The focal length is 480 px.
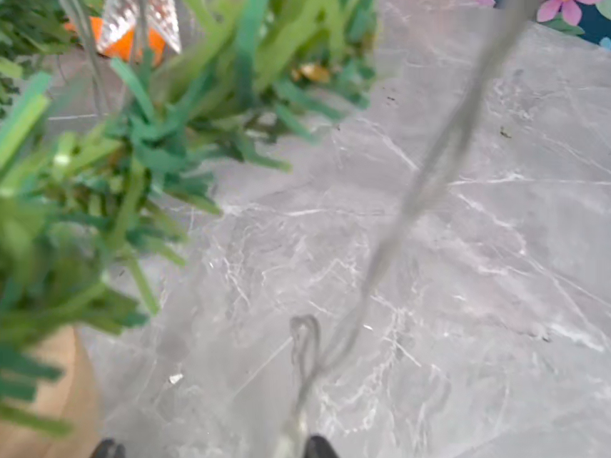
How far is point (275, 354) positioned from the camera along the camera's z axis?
0.243 metres

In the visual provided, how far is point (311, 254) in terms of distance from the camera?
0.284 m

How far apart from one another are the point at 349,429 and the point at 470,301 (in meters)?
0.099

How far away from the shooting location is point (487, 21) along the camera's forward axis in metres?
0.479

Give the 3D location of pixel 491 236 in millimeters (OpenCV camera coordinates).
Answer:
(108, 3, 314)

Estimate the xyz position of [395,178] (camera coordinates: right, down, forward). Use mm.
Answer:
(56, -32, 333)

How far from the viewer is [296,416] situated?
0.218 metres

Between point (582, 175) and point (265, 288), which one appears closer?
point (265, 288)

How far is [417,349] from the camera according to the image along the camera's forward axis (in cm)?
25.9

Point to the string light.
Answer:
(403, 232)

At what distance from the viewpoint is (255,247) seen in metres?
0.281

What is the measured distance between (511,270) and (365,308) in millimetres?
91

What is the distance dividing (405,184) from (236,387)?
0.561ft

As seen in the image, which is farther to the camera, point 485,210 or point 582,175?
point 582,175

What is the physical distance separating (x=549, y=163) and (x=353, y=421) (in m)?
0.234

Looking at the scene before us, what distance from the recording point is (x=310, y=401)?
0.233 m

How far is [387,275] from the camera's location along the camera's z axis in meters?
0.284

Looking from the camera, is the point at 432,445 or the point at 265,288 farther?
the point at 265,288
